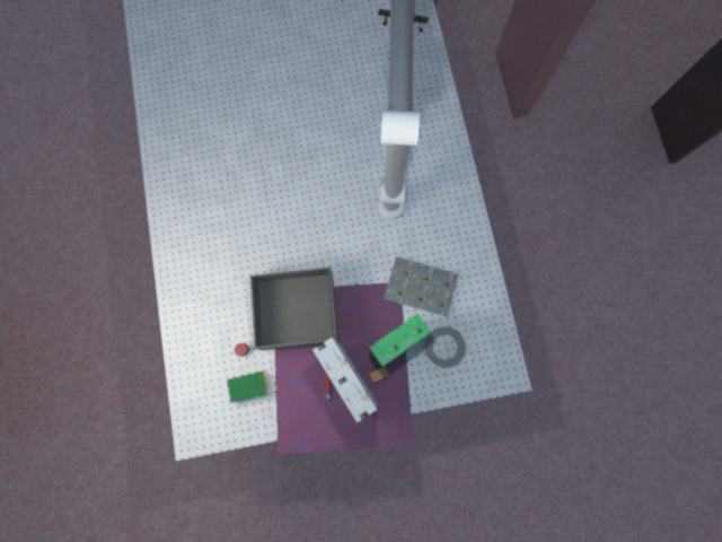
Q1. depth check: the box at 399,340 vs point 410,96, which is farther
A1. The box at 399,340

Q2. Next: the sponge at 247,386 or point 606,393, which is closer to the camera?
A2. The sponge at 247,386

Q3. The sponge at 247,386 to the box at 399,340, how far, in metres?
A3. 0.48 m

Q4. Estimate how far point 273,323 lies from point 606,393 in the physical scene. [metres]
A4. 1.64 m

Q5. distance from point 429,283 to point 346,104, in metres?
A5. 0.65 m

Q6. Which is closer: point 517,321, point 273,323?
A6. Point 273,323

